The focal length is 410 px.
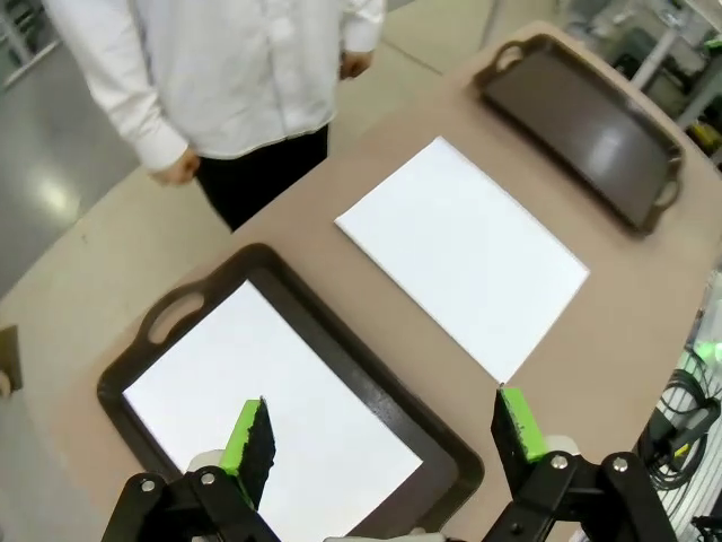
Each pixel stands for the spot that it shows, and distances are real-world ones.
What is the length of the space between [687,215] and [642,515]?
769mm

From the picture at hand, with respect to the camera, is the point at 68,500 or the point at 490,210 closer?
the point at 490,210

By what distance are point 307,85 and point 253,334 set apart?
1.207ft

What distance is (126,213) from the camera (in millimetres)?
1448

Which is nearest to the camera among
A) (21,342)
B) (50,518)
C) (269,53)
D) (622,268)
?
(269,53)

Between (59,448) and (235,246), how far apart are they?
366mm

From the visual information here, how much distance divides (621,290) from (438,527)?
0.418 meters

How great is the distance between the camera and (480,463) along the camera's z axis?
415mm

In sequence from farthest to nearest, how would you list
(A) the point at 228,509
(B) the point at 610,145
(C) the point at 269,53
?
(B) the point at 610,145, (C) the point at 269,53, (A) the point at 228,509

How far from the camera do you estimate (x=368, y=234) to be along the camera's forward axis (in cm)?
51.6

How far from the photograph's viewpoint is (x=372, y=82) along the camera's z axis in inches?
67.55

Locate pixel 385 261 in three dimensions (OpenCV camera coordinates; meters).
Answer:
(0.025, -0.033, 0.506)

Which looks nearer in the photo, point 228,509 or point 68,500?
point 228,509

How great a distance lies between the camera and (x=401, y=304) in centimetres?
49.2

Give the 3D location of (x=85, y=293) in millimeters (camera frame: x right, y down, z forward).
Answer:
(-1100, 20, 1337)

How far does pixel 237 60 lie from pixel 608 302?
1.986 feet

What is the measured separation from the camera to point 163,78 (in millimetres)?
435

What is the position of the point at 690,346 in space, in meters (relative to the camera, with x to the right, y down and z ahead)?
(0.668, 0.119, 0.640)

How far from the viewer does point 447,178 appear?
553mm

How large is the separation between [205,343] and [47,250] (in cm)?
151.1

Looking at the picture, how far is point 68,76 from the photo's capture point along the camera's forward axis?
66.28 inches

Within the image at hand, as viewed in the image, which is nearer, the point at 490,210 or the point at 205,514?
the point at 205,514

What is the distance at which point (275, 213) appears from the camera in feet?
1.696
